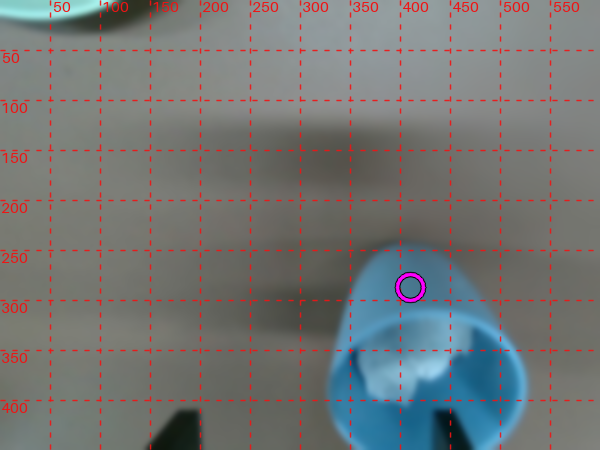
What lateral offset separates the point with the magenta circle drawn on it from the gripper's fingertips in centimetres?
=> 3.9 cm to the right
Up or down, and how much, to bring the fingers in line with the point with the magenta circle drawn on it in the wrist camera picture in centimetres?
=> 4.6 cm up
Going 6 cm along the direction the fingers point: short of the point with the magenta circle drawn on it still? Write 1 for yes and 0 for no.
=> 0
